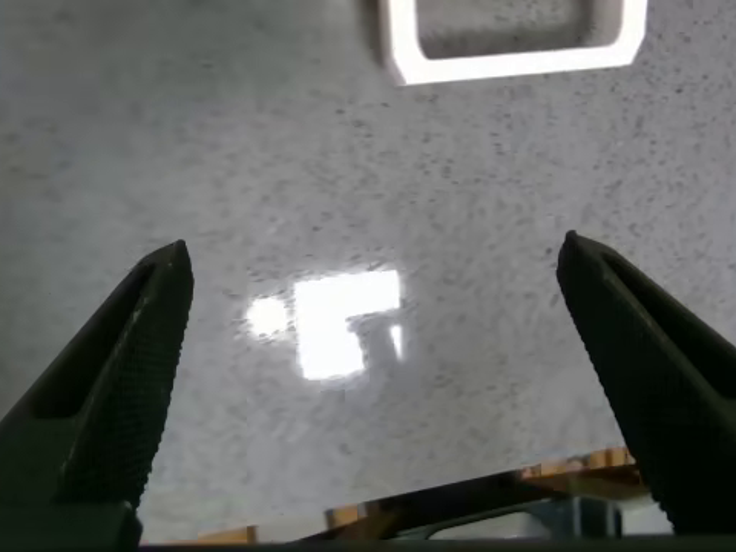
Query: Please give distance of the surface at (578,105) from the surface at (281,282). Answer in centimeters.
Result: about 22.7 cm
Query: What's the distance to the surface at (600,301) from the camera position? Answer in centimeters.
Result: about 10.5 cm
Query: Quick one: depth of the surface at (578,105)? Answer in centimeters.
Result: about 33.2 cm
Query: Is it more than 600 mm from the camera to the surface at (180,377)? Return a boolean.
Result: false
